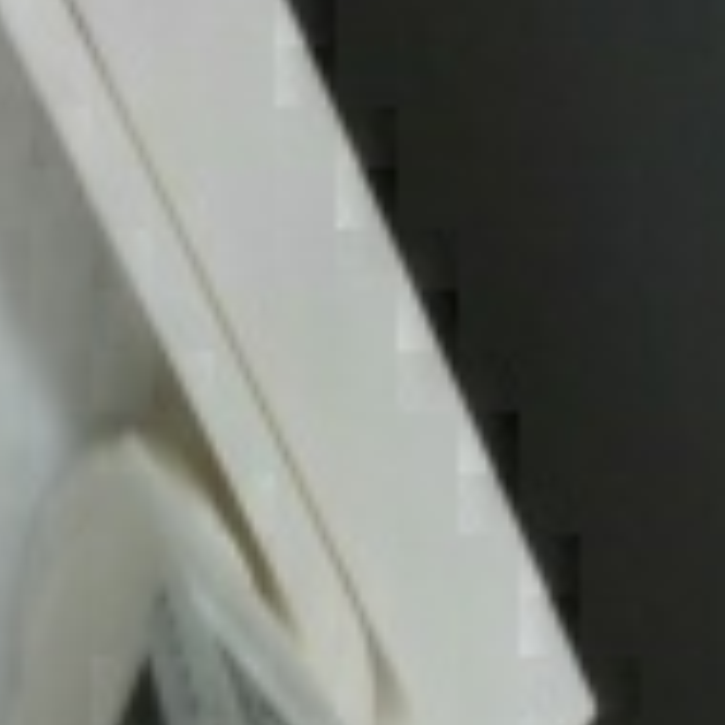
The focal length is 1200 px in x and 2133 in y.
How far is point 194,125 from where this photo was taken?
0.504 feet

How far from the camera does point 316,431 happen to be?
16.2cm

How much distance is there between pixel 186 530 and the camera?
0.140 meters

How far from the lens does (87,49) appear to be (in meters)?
0.150

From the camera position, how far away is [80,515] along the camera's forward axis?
0.531 ft

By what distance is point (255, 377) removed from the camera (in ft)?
0.521

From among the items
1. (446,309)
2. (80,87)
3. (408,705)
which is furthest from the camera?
(446,309)

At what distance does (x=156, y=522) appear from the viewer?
0.132 metres

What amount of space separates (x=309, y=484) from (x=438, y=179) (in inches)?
1.73

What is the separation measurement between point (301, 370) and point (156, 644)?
54mm

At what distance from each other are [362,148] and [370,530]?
0.129 feet

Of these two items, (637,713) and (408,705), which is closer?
(408,705)

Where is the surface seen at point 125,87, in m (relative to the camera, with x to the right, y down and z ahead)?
(-0.030, -0.019, 0.151)

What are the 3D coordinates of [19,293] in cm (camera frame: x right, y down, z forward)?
(-5.0, -0.6, 17.3)

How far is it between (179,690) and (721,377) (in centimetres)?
13.5

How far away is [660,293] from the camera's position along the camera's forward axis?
0.675ft

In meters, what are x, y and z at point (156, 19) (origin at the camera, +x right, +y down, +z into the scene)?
(-0.026, -0.024, 0.151)

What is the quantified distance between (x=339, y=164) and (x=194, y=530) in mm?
35

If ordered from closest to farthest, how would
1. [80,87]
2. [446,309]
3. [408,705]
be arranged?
1. [80,87]
2. [408,705]
3. [446,309]

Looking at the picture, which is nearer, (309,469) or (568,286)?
(309,469)

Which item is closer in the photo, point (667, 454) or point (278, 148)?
point (278, 148)

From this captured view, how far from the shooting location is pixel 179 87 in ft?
0.501
